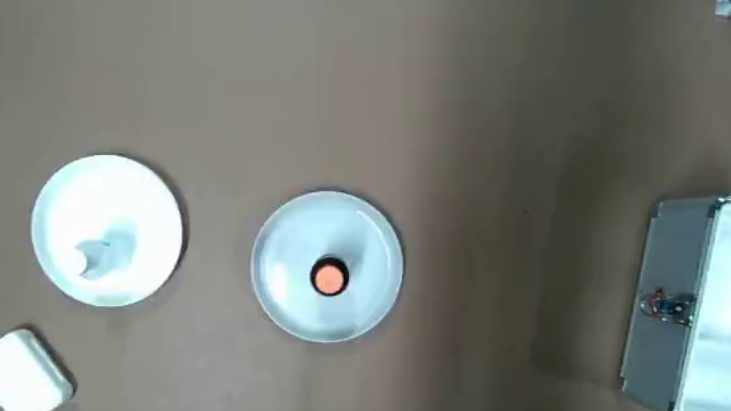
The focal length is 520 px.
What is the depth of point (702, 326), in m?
0.537
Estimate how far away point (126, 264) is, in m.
0.631
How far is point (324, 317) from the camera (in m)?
0.645
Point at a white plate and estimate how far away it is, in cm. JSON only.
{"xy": [149, 210], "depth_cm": 62.6}
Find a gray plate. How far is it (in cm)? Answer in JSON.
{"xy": [360, 316], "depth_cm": 64.2}
